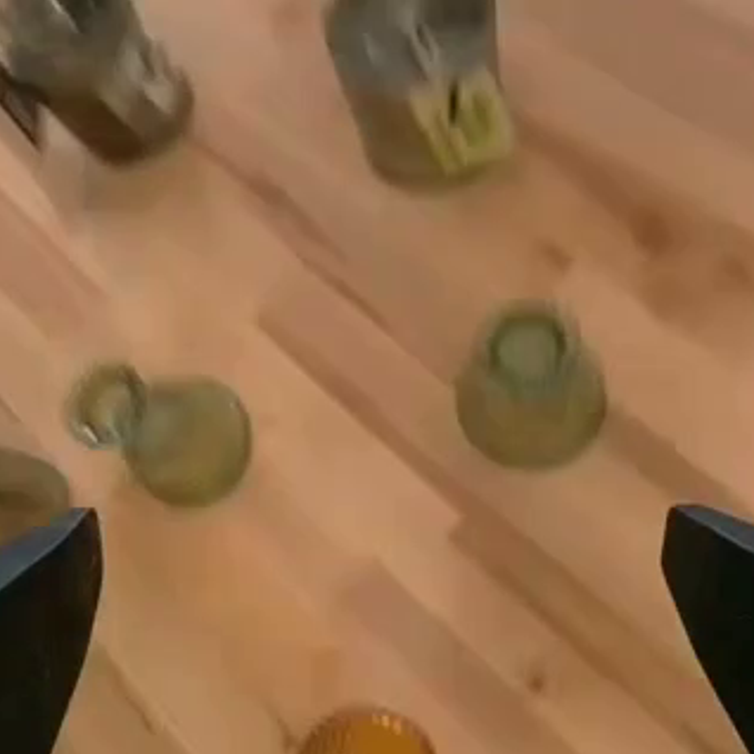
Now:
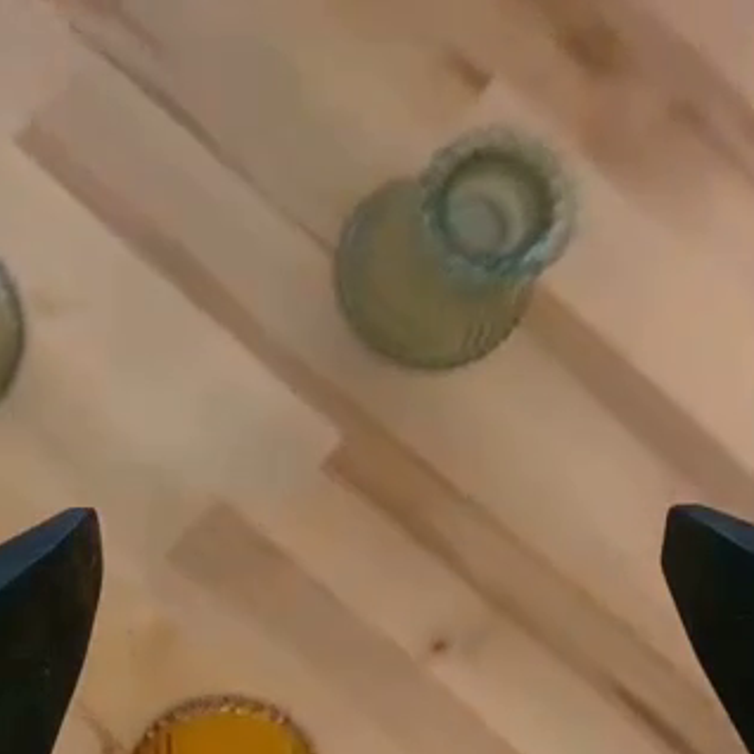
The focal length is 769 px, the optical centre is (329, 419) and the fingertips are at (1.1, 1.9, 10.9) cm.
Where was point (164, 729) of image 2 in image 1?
[328, 728]
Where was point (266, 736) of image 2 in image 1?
[399, 739]
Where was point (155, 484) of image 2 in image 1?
[330, 546]
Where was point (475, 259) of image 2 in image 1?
[527, 385]
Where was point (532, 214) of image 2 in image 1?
[557, 350]
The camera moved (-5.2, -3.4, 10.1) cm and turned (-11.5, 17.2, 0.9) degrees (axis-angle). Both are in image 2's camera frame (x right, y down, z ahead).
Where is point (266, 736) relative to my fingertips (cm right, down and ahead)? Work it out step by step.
Same point in image 1: (399, 739)
Lens distortion: small
With the camera's turn undone = (399, 739) rotated by (11.5, -17.2, -0.9) degrees = (171, 573)
Disparity in y = 573 - 736 = -163 px
Pixels from centre = 573 - 419 = 154 px
Depth = (focal length × move down - pixels from centre × move ahead) / disparity = (769 × (-3.4) - 154 × 10.1) / (-163) = (-2614.6 - 1555.4) / (-163) = -4170 / (-163) = 25.6 cm
Right of the camera = (x - centre x) × depth / focal length = (266 - 329) × 25.6 / 769 = -2.1 cm
Down from the camera = (y - centre y) × depth / focal length = (736 - 419) × 25.6 / 769 = 10.6 cm
From the fingertips = (right, down, depth) - fingertips = (-2.1, 10.6, 25.6) - (1.1, 1.9, 10.9) = (-3.2, 8.7, 14.7) cm
Would closing now pinch that exact spot? no
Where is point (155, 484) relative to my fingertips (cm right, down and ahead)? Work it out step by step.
Same point in image 1: (330, 546)
Lens distortion: small
With the camera's turn undone = (330, 546) rotated by (11.5, -17.2, -0.9) degrees = (94, 393)
Disparity in y = 393 - 484 = -91 px
Pixels from centre = 393 - 419 = -26 px
Depth = (focal length × move down - pixels from centre × move ahead) / disparity = (769 × (-3.4) - (-26) × 10.1) / (-91) = (-2614.6 - (-262.6)) / (-91) = -2352 / (-91) = 25.8 cm
Right of the camera = (x - centre x) × depth / focal length = (155 - 329) × 25.8 / 769 = -5.8 cm
Down from the camera = (y - centre y) × depth / focal length = (484 - 419) × 25.8 / 769 = 2.2 cm
From the fingertips = (right, down, depth) - fingertips = (-5.8, 2.2, 25.8) - (1.1, 1.9, 10.9) = (-6.9, 0.3, 14.9) cm
Would closing now pinch that exact spot? no
